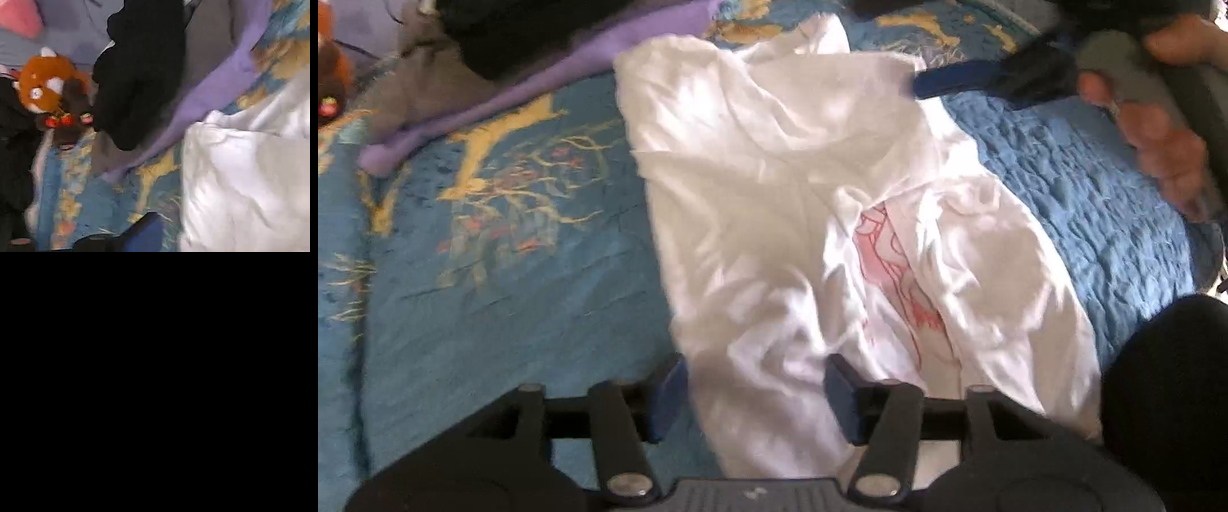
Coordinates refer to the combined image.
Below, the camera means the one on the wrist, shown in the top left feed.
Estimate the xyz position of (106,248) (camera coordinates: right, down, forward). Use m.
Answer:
(-0.014, 0.033, 0.093)

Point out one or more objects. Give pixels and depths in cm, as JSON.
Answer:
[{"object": "white T-shirt", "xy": [290, 167], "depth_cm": 22.2}, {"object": "plush toy", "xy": [46, 85], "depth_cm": 77.9}]

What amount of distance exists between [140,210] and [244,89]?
214 millimetres

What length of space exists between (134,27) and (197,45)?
14.9 centimetres

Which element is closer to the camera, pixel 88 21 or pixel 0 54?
pixel 88 21

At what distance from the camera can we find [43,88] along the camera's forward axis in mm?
778

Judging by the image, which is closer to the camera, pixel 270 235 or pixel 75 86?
pixel 270 235

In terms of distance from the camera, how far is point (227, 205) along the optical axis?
0.868 ft

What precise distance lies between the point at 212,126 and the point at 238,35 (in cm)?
9.0

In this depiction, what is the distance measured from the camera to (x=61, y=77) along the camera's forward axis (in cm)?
79.1

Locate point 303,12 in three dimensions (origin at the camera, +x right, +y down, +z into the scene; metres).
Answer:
(0.150, -0.122, 0.336)

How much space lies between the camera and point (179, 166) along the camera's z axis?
1.332 feet

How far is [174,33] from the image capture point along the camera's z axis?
0.365m

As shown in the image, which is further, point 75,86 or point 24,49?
point 24,49

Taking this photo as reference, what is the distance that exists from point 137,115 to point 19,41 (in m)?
0.683

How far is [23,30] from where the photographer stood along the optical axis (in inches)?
29.90

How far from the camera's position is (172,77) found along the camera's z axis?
13.58 inches

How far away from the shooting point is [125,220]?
19.39 inches
